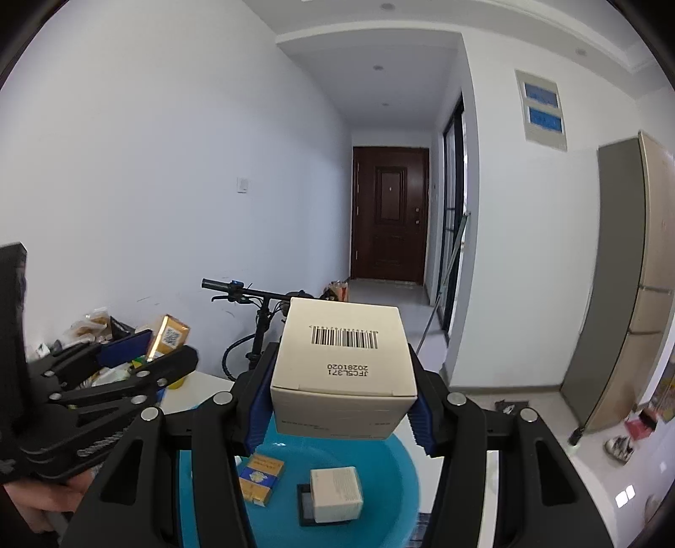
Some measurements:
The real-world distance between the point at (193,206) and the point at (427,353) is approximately 84 inches.
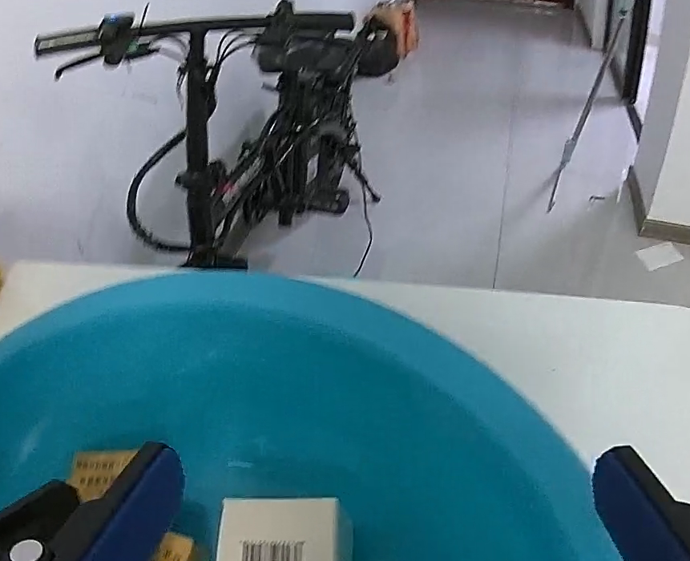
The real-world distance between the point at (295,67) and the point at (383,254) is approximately 26 inches.
